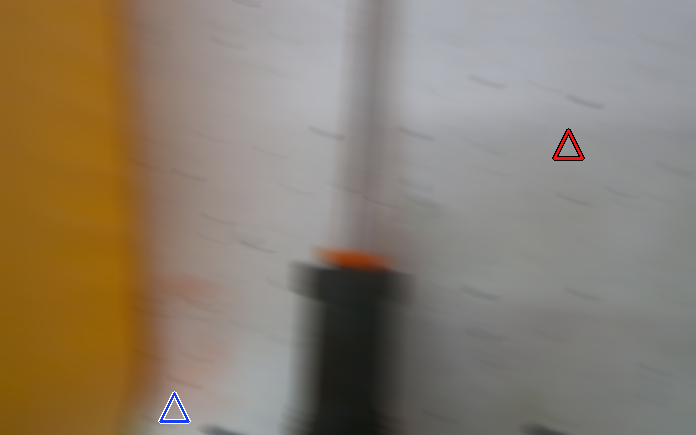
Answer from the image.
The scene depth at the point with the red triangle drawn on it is four inches.
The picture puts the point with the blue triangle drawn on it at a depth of six inches.
